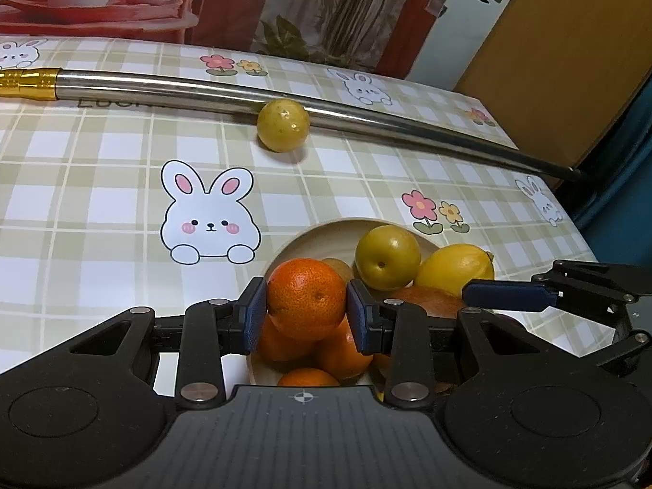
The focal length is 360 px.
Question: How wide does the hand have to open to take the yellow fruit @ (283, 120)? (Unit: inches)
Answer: 1.8 in.

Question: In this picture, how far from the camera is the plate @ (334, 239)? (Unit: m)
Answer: 0.255 m.

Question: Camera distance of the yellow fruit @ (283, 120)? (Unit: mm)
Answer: 302 mm.

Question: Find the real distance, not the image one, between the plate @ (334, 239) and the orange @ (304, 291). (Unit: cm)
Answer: 11.4 cm.

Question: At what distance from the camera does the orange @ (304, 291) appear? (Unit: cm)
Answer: 14.4 cm.

